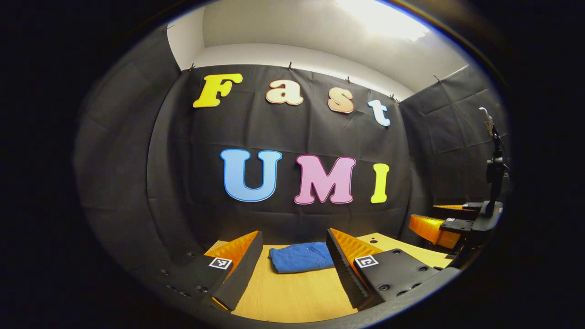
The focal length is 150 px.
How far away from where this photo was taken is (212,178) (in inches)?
26.51

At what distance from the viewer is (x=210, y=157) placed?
2.198 feet

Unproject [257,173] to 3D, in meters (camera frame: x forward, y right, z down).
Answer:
(0.694, -0.169, 0.031)

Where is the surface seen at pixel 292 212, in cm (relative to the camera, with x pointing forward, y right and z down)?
(72.1, 0.2, 25.6)

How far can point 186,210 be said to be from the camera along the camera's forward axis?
2.155ft

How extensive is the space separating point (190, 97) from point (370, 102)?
3.818 feet

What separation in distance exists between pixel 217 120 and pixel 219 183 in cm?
37.8

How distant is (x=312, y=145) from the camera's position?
74.5cm

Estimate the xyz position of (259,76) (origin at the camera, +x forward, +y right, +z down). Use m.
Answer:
(0.693, -0.190, -0.619)

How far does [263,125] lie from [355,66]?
0.97m

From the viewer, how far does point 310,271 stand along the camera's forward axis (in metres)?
0.43

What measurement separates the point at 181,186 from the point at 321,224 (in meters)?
0.83

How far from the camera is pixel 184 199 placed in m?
0.66

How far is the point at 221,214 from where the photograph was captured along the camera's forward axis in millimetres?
681

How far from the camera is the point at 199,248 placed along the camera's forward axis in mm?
653

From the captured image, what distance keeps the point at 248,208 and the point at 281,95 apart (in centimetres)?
70.6

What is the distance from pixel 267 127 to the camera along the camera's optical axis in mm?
703

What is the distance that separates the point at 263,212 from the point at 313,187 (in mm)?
293
